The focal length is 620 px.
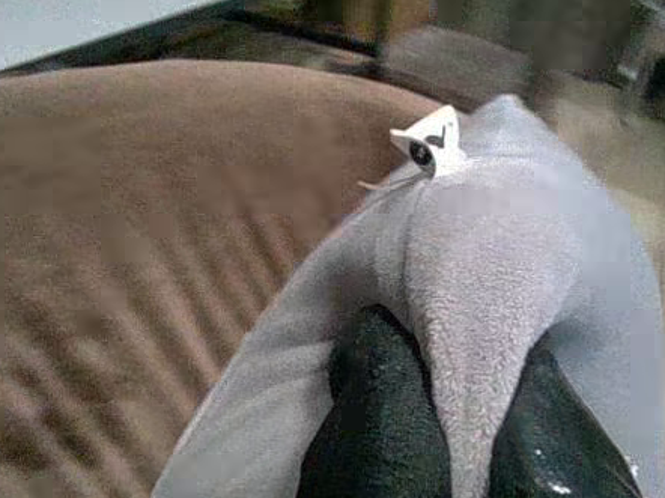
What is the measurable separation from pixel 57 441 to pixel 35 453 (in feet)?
0.047

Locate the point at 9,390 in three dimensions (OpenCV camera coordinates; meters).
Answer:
(-0.188, 0.084, 0.378)

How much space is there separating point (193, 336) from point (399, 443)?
0.427 meters

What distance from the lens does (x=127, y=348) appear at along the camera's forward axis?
435 millimetres

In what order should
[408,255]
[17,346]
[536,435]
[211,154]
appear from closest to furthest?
[536,435], [408,255], [17,346], [211,154]

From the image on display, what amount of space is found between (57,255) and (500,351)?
406 mm

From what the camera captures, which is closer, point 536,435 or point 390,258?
point 536,435

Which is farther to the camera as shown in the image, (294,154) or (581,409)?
(294,154)

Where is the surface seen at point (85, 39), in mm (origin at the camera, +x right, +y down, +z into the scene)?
(-214, -181, 574)

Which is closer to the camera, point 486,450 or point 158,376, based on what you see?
point 486,450

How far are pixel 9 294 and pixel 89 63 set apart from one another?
0.873ft

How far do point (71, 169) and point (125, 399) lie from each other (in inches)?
6.32

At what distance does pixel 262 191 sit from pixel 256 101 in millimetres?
82

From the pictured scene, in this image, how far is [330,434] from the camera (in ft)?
0.212

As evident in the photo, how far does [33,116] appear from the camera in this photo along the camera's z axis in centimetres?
44.6

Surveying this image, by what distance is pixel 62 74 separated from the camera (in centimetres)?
49.0

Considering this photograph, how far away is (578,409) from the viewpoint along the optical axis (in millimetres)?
63

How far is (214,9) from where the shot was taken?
711mm

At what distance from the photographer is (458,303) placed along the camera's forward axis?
0.232 feet

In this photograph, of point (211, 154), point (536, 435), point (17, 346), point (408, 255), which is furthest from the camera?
point (211, 154)

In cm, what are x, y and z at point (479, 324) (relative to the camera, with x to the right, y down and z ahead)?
(1.7, 0.9, 6.8)

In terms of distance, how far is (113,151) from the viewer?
0.464 meters

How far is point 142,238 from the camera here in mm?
459
